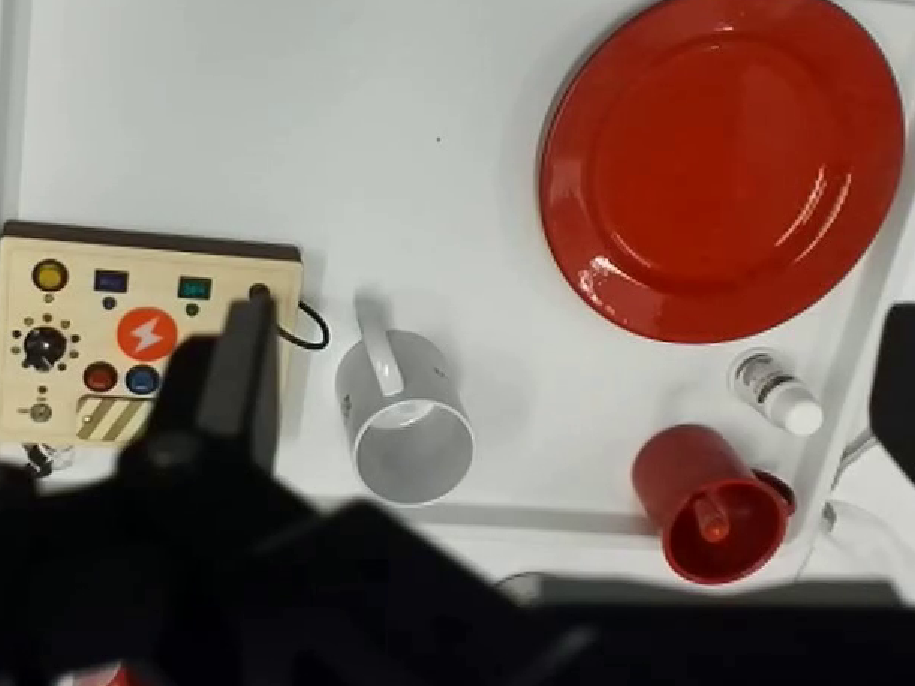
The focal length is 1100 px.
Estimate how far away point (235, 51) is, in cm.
71.1
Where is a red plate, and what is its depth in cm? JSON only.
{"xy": [719, 168], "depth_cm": 76.8}
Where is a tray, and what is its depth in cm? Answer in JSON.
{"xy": [280, 56], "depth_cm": 71.6}
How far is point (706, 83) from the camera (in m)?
0.74
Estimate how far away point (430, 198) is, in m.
0.76
